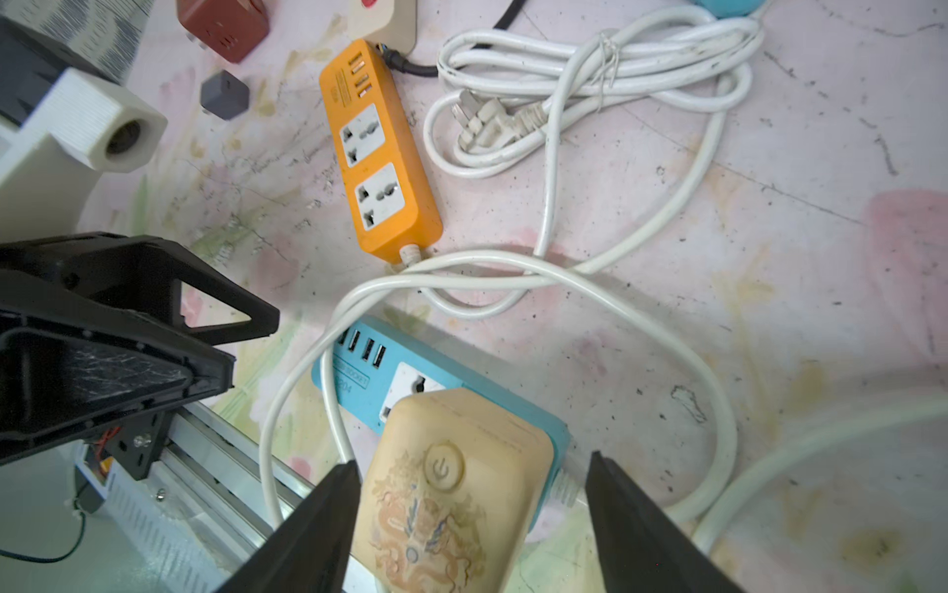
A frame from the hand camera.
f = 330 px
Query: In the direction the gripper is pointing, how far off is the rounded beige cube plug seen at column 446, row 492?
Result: 0.6 centimetres.
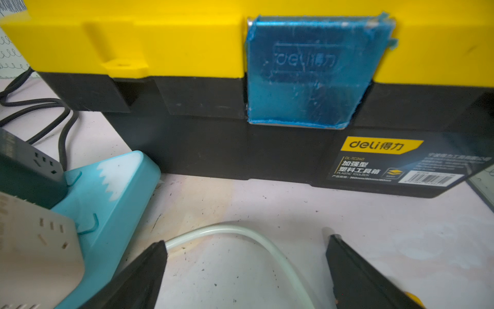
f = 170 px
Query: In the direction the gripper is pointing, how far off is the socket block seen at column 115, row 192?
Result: 5.5 centimetres.
